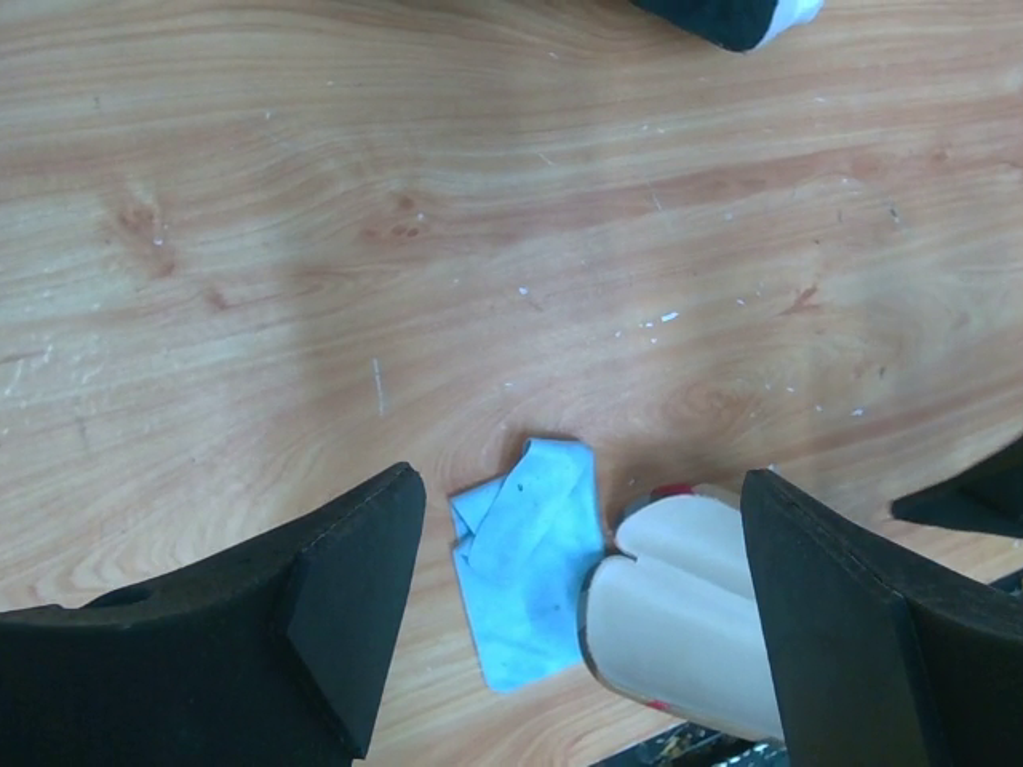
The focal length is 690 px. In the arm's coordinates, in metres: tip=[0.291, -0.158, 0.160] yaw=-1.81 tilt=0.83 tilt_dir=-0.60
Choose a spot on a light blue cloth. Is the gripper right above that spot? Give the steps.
Light blue cloth: at (529, 526)
Where the gripper would land: (456, 394)
Error right in the image ≈ 0.030 m
Error up in the image ≈ -0.057 m
Image right, in the arm's axes = (cos(yaw), sin(yaw)) = (cos(-1.81), sin(-1.81)) = (-0.237, -0.972)
Image up, in the arm's axes = (-sin(yaw), cos(yaw)) = (0.972, -0.237)
Move = error right × image right + error up × image up = 0.030 × (-0.237, -0.972) + (-0.057) × (0.972, -0.237) = (-0.063, -0.016) m
New position = tip + move = (0.291, -0.158) + (-0.063, -0.016) = (0.228, -0.174) m
Length of the move = √((-0.063)² + (-0.016)²) = 0.065 m
Lined up (within 0.02 m)? 0.065 ≥ 0.02, so no
